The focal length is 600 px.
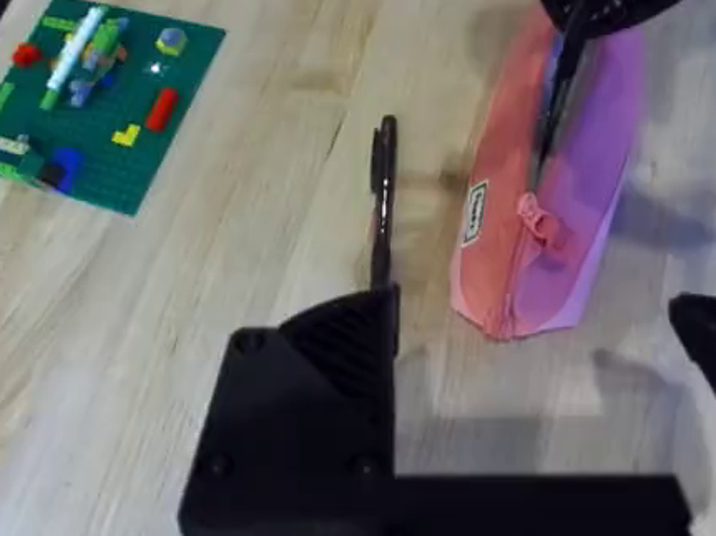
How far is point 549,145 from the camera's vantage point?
0.970 feet

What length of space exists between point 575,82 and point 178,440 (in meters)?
0.308

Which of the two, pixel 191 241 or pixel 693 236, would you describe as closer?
pixel 693 236

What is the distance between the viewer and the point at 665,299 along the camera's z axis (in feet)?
1.136

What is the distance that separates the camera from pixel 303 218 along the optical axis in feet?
1.341

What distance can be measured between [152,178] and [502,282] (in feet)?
0.885

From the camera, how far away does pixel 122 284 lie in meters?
0.419

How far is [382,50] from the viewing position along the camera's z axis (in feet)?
1.447

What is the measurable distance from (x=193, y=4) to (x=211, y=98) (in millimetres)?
93

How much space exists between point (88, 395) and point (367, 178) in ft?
0.746

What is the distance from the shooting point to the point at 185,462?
37.1 centimetres

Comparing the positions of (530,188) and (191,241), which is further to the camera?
(191,241)

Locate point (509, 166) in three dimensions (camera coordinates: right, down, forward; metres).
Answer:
(0.078, -0.052, 0.307)

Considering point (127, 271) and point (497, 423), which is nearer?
point (497, 423)

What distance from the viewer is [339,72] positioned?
0.441 m

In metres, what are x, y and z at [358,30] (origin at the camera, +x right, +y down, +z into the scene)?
(0.000, -0.176, 0.451)

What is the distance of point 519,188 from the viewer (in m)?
0.293
